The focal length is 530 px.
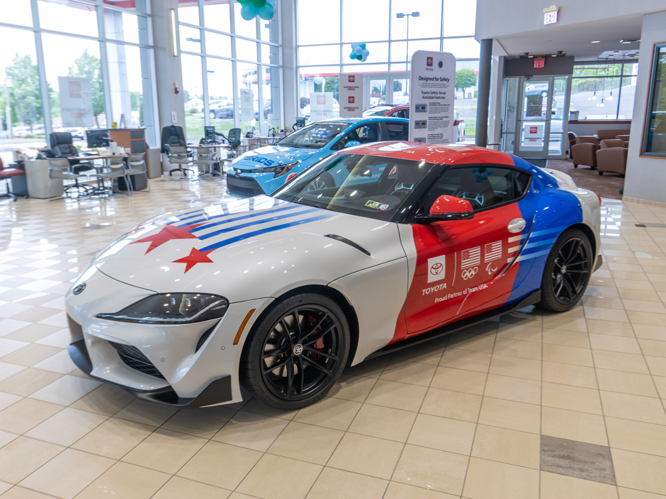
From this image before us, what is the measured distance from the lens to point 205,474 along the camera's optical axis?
227 cm

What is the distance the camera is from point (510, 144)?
18.1m

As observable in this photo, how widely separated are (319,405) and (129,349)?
1.02 m

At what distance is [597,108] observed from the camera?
2111 cm

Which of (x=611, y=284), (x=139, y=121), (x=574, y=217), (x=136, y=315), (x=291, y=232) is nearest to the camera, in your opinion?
(x=136, y=315)

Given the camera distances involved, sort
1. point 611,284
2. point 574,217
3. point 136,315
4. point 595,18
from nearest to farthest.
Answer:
point 136,315 < point 574,217 < point 611,284 < point 595,18

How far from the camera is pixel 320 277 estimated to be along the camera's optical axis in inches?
102

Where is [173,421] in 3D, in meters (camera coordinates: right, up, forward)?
(-0.81, -0.87, 2.67)

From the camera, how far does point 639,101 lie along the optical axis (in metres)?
9.27

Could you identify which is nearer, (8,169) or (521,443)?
(521,443)

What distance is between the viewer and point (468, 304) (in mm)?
3316

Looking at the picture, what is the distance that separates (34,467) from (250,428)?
955 millimetres

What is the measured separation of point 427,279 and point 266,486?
1.41 metres

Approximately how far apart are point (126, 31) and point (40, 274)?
1097 centimetres

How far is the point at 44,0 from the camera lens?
11.6 meters

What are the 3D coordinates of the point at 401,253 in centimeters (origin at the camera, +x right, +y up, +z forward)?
(37, -2, 289)

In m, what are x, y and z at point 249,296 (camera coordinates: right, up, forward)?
(-0.38, -0.21, 2.40)

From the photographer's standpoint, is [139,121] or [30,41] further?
[139,121]

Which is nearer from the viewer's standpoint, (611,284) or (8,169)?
(611,284)

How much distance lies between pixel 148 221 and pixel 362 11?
67.2ft

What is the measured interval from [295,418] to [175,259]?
1.00 meters

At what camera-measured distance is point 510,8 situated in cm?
1099

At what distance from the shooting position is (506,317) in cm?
411
